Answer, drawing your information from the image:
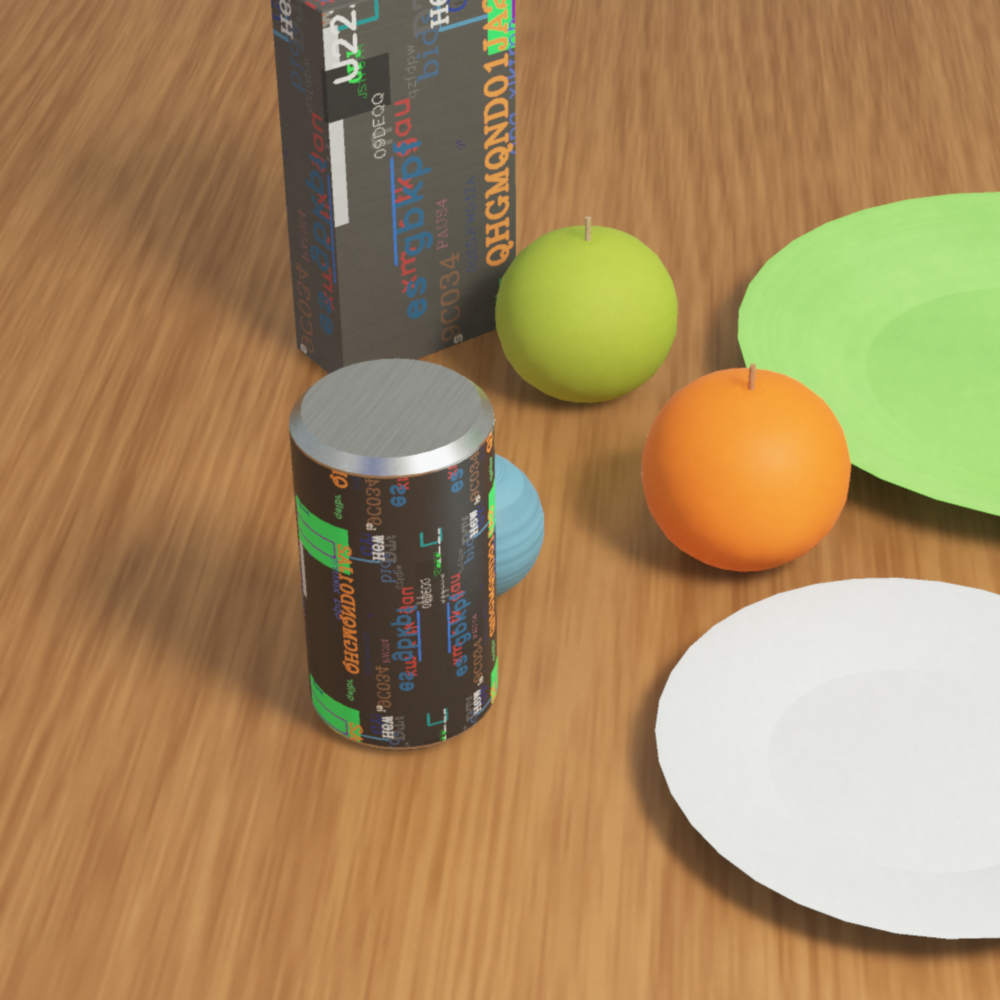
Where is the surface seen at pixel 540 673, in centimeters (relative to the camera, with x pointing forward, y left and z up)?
(75.8, -1.5, -6.2)

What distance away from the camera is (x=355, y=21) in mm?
824

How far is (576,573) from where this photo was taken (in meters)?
0.805

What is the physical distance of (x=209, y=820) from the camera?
0.699m

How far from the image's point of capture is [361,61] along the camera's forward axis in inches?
32.86

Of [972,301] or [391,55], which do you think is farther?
[972,301]

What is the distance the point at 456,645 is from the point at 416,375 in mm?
90

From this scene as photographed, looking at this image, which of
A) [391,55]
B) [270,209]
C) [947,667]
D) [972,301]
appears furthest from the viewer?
[270,209]

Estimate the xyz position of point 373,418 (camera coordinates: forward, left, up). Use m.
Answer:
(0.673, 0.040, 0.026)

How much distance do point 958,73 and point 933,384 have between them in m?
0.330

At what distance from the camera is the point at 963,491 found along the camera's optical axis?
81.7 centimetres

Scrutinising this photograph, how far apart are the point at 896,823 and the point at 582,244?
0.292m

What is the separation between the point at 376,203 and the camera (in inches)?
34.40

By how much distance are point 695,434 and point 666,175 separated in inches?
13.18

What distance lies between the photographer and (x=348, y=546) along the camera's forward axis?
673 millimetres

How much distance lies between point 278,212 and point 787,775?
18.00 inches

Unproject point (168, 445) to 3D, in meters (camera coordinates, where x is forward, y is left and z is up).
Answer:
(0.878, 0.138, 0.023)

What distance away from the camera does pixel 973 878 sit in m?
0.666

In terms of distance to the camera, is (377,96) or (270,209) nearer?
(377,96)

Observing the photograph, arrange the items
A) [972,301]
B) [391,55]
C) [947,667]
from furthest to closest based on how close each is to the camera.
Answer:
[972,301] > [391,55] > [947,667]

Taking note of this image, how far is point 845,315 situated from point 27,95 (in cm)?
48.4

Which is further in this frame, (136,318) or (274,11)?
(136,318)

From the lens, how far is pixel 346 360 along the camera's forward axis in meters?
0.905
